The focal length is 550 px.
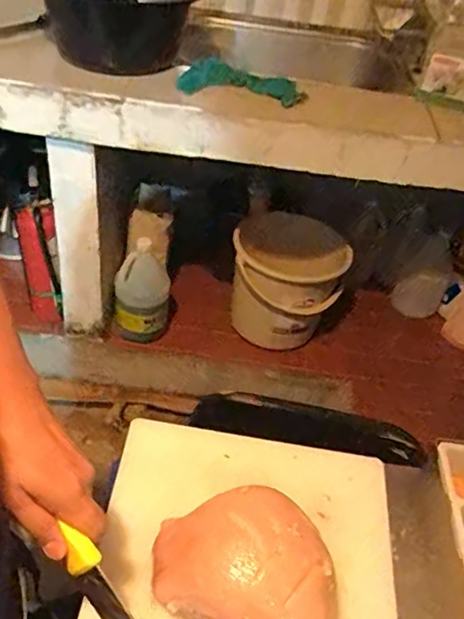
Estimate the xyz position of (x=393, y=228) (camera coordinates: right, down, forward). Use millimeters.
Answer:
(447, -213, 1640)

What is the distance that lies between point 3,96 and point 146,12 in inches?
13.09

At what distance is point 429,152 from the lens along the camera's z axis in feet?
3.668

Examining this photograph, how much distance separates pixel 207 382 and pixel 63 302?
43.8 cm

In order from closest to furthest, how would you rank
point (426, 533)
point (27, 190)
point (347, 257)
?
point (426, 533)
point (27, 190)
point (347, 257)

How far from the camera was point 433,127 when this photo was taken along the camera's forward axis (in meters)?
1.124

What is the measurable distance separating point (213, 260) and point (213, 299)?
125 millimetres

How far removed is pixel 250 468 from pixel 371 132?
76.2cm

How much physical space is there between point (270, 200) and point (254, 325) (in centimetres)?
40.5

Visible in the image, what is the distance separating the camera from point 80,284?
1379mm

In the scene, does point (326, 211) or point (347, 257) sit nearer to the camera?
point (347, 257)

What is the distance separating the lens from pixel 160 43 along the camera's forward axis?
1222 mm

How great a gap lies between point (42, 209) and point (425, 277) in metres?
1.084

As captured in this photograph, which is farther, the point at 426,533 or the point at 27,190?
the point at 27,190

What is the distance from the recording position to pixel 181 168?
5.819 feet

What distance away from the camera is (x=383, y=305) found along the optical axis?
1800 millimetres

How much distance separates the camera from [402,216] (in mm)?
1609

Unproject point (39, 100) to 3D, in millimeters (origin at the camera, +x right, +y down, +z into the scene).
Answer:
(-370, -390, 1108)

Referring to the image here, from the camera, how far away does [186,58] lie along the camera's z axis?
1.274m

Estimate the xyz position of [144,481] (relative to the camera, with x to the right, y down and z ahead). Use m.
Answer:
(-0.094, 0.186, 0.572)

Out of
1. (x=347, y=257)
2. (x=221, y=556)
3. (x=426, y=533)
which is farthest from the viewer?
(x=347, y=257)

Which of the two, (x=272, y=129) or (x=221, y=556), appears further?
(x=272, y=129)

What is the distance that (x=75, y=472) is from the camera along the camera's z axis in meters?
0.410
